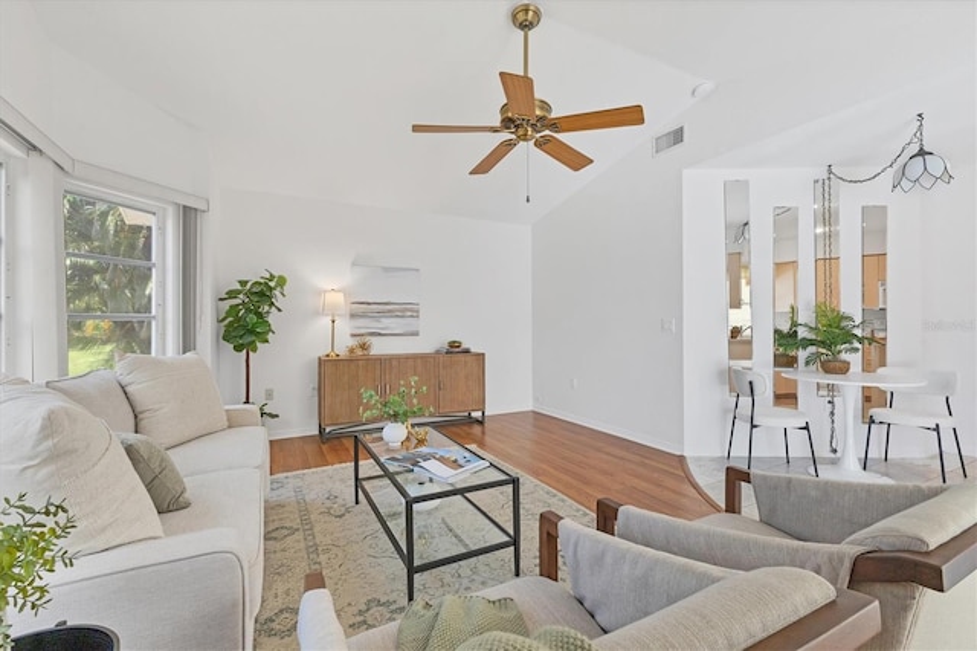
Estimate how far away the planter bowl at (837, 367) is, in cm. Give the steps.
Edge pixels: (819, 366), (850, 367)
Physical size ≈ 23.2 cm
Size in the image = √((850 − 819)² + (367 − 366)²) = 31 px
Focal length ≈ 440 px
Distance from the camera = focal length × physical size / size in the image = 440 × 23.2 / 31 = 329.3 cm
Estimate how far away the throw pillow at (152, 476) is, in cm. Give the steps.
Edge pixels: (136, 433), (178, 510)
Physical size ≈ 32.5 cm
Size in the image = √((178 − 136)² + (510 − 433)²) = 88 px
Distance from the camera = focal length × physical size / size in the image = 440 × 32.5 / 88 = 162.5 cm
